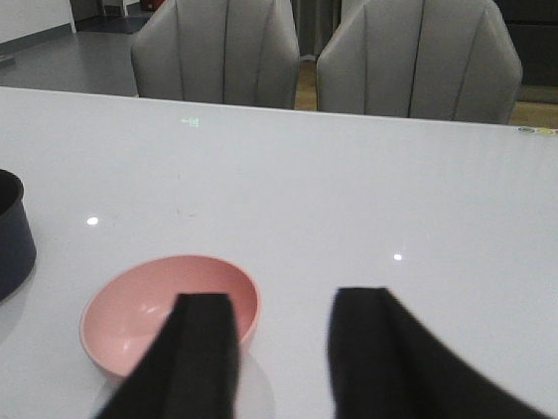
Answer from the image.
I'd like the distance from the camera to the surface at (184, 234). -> 22.2 inches
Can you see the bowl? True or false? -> true
